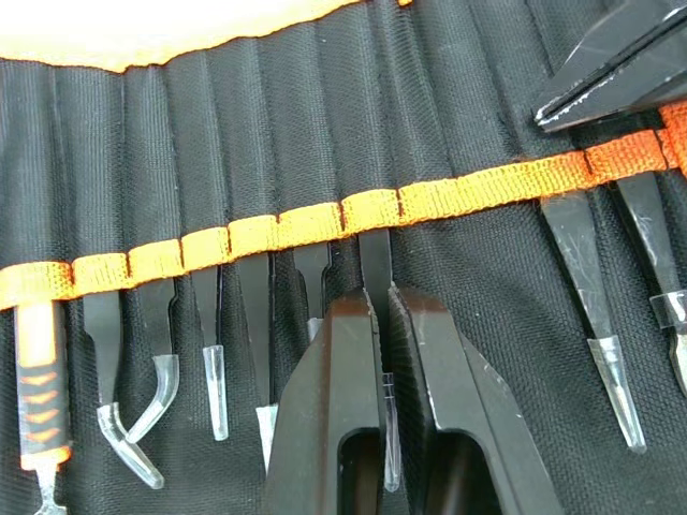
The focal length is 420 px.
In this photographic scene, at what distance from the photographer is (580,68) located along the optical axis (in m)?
0.10

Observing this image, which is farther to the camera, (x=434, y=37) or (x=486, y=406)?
(x=434, y=37)

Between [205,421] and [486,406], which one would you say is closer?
[486,406]

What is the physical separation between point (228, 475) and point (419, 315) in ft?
0.21

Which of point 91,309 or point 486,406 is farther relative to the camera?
point 91,309

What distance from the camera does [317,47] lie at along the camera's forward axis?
0.12 metres

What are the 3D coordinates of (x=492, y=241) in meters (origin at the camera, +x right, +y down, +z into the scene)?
(0.036, -0.003, 0.102)

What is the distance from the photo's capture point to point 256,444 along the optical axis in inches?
4.00

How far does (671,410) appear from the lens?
91 millimetres

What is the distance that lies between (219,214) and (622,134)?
10.3cm

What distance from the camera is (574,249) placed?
9.7cm

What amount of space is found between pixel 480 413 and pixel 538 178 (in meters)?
0.06

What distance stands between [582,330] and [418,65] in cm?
7.9

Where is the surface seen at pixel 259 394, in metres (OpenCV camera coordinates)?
(-0.020, 0.034, 0.102)

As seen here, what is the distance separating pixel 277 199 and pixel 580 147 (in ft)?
0.25

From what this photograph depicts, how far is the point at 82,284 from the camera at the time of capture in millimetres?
110

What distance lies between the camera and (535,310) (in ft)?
0.33

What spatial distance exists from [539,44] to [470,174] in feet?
0.14

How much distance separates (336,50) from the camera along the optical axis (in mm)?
116

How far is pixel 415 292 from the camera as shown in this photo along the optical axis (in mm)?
87

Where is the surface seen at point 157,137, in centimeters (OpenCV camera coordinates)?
(-5.4, -3.4, 12.2)
